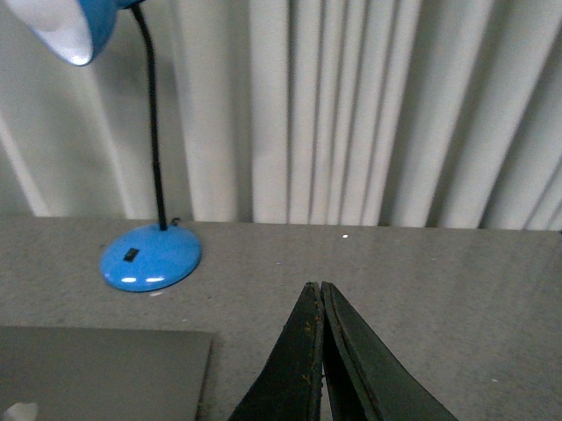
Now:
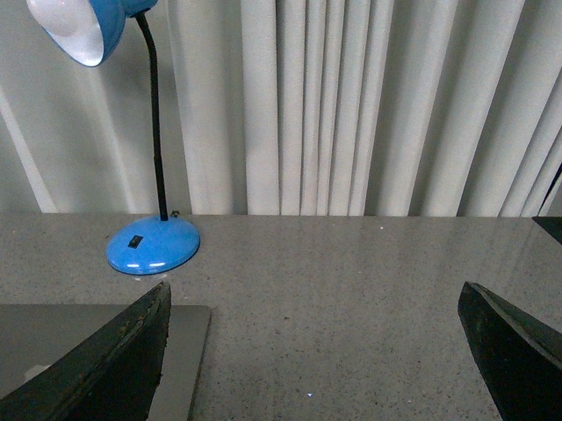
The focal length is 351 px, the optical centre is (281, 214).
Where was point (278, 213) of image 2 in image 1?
[286, 222]
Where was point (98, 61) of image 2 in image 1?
[88, 59]
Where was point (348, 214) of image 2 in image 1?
[361, 224]
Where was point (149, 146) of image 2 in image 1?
[148, 148]
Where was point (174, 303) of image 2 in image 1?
[171, 328]
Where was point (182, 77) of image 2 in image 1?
[183, 75]
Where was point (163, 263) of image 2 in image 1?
[161, 278]
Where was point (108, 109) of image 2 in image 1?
[103, 108]
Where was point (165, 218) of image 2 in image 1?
[164, 228]
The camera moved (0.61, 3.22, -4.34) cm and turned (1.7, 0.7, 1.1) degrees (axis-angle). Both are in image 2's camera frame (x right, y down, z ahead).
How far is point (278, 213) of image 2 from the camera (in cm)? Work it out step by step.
Match in image 1: (286, 222)
Lens distortion: small
Corrected for the turn = (286, 222) rotated by (-1.7, -0.7, -1.1) degrees = (282, 232)
Disparity in y = 232 - 213 = 19 px
Pixels from centre = 232 - 214 = 18 px
Depth = (focal length · move down - pixels from centre · move ahead) / disparity = (351 · 3.22 - 18 · (-4.34)) / 19 = (1130.22 - (-78.12)) / 19 = 1208.34 / 19 = 63.6 cm
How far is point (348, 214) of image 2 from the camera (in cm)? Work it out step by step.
Match in image 1: (361, 224)
Lens distortion: small
Corrected for the turn = (361, 224) rotated by (-1.7, -0.7, -1.1) degrees = (357, 233)
Disparity in y = 233 - 214 = 19 px
Pixels from centre = 233 - 214 = 19 px
Depth = (focal length · move down - pixels from centre · move ahead) / disparity = (351 · 3.22 - 19 · (-4.34)) / 19 = (1130.22 - (-82.46)) / 19 = 1212.68 / 19 = 63.8 cm
